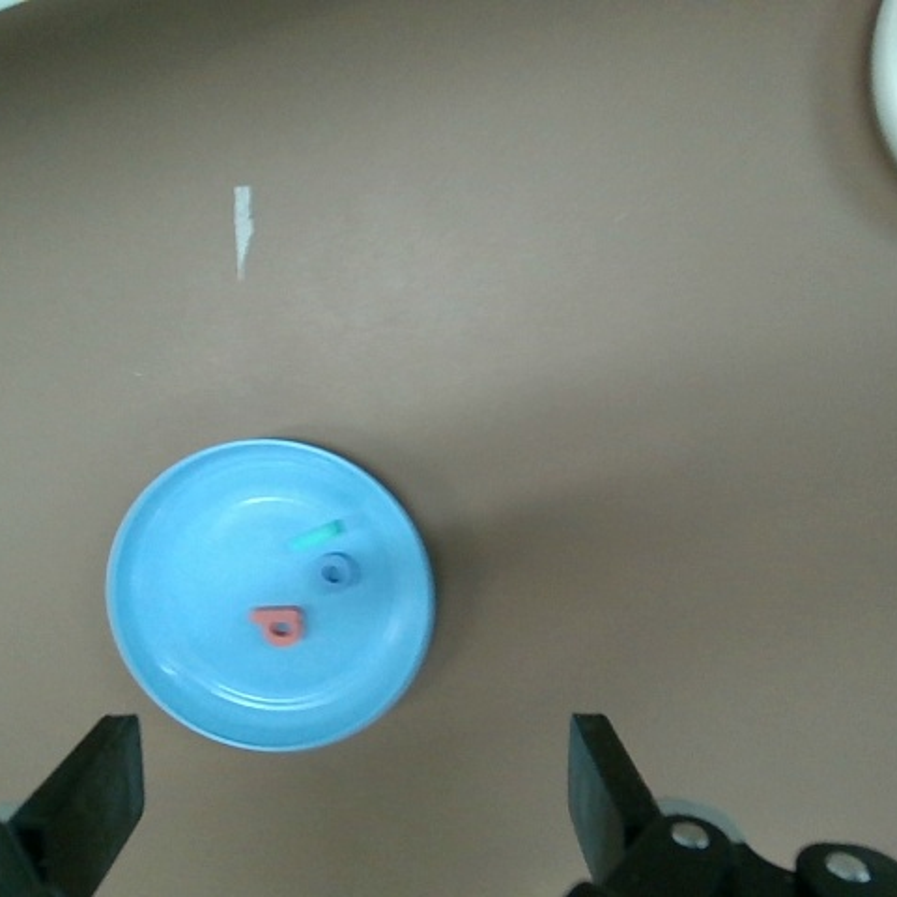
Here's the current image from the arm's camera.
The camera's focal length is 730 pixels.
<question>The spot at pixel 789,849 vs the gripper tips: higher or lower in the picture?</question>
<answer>lower</answer>
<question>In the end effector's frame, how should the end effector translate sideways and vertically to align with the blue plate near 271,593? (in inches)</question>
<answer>left 2.9 in, down 2.0 in</answer>
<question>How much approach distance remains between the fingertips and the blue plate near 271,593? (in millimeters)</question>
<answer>290 mm</answer>
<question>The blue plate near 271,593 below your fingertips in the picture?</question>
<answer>no</answer>
